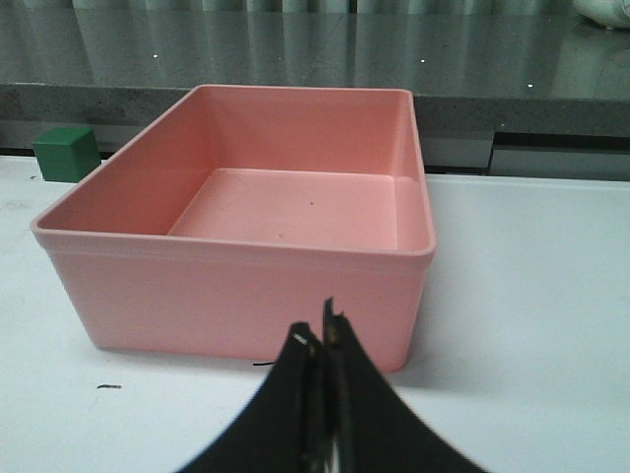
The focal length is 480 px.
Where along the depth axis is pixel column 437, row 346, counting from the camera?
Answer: ~34.1 cm.
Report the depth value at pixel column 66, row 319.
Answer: ~36.8 cm.
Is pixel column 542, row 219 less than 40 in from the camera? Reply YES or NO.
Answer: YES.
